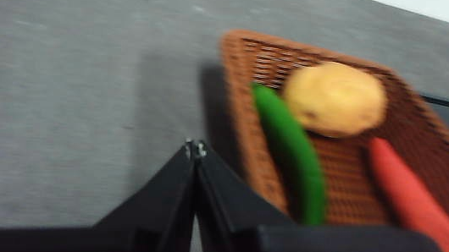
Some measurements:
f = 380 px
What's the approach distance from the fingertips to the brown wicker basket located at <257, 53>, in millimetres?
242 millimetres

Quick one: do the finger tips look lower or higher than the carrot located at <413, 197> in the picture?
Higher

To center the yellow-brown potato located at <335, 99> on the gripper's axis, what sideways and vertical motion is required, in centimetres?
11.5 centimetres right; 5.8 centimetres down

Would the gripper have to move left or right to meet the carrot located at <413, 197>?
Right

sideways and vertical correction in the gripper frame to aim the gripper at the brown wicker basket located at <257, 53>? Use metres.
0.060 metres right; 0.039 metres down

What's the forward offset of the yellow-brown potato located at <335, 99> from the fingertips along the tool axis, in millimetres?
176 millimetres

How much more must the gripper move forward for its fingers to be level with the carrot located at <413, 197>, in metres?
0.117 metres

